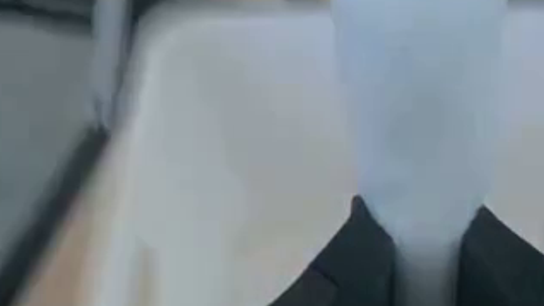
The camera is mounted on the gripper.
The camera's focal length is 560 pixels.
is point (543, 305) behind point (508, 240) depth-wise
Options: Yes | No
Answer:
No
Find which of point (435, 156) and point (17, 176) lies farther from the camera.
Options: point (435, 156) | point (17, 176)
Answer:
point (17, 176)
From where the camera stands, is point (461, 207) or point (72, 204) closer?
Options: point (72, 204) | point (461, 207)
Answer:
point (461, 207)
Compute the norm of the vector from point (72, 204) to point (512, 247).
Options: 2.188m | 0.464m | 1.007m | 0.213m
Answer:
0.464m
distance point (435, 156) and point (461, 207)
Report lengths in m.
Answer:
0.011m.
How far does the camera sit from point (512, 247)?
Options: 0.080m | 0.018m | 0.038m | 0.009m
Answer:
0.080m
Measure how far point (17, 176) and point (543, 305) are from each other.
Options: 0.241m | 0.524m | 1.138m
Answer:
0.524m
